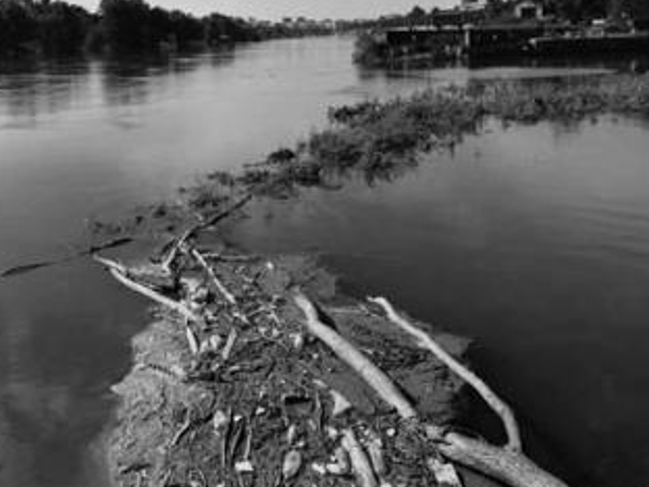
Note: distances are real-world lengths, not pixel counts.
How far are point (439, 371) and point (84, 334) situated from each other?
5528 millimetres

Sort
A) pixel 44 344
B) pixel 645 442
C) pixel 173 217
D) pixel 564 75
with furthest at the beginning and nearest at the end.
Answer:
pixel 564 75, pixel 173 217, pixel 44 344, pixel 645 442

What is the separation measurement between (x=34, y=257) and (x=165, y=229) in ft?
10.2

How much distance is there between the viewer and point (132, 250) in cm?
1425

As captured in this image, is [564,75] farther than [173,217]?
Yes

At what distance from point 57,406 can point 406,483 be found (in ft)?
15.1

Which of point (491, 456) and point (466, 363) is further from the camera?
point (466, 363)

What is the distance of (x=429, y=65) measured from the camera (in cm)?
7862

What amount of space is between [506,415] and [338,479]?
2555mm

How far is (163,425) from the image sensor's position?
745 cm

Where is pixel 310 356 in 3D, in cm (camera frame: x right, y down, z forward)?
(-18, 148, 877)

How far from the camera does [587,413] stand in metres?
8.75

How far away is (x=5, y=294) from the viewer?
11763 millimetres

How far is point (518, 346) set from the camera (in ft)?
34.1

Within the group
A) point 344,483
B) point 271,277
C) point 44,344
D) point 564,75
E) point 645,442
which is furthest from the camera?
point 564,75

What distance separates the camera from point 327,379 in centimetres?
824

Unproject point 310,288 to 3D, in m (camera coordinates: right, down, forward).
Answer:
(-0.25, 0.81, 12.08)

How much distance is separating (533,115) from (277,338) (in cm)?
2796

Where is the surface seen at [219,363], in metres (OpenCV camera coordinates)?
(-1.34, 1.52, 8.43)

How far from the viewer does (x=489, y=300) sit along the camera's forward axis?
471 inches

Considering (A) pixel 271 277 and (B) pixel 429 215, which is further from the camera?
(B) pixel 429 215

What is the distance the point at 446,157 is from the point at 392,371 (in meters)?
17.0

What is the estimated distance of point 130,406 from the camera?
8233 millimetres
